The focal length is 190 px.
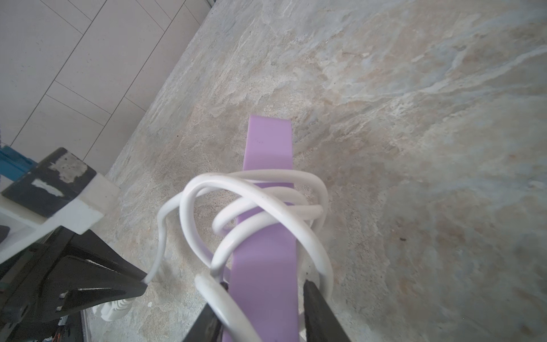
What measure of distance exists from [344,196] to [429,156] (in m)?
0.08

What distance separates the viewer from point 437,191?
0.508ft

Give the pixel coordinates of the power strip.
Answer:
(267, 166)

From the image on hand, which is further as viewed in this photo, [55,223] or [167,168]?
[167,168]

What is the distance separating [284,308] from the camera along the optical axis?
79 mm

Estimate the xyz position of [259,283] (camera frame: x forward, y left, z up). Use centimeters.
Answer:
(8.3, 0.3, -4.1)

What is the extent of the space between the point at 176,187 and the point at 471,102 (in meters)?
0.39

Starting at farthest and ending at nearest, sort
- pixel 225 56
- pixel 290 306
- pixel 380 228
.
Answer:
pixel 225 56 → pixel 380 228 → pixel 290 306

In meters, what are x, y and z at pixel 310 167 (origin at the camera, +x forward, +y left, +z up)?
(0.222, -0.052, 0.015)

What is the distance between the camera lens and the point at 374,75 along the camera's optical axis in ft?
0.72

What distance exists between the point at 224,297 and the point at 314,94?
252 millimetres

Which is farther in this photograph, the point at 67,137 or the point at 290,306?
the point at 67,137

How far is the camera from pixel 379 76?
217 millimetres

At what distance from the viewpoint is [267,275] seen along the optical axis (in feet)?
0.28

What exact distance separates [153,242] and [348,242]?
30.8 centimetres

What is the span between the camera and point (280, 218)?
0.08 meters

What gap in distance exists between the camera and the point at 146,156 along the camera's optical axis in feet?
1.52

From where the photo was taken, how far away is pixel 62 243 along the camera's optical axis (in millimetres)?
171
